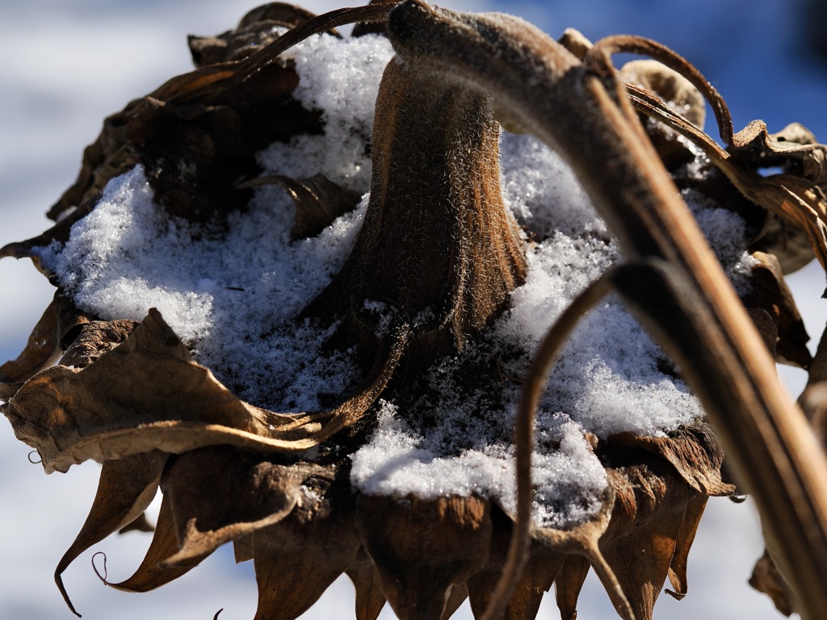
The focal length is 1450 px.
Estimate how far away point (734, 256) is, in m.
0.36
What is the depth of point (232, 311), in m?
0.34
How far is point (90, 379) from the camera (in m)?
0.29
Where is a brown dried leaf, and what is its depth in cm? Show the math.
Position in the image: (168, 406)
Endpoints: (6, 412), (379, 392)
Size in the image = √((379 - 6)² + (412 - 392)²) = 374 px
True size ≈ 7.5 cm
Depth = focal length × true size / size in the image = 1450 × 7.5 / 374 = 29.1 cm
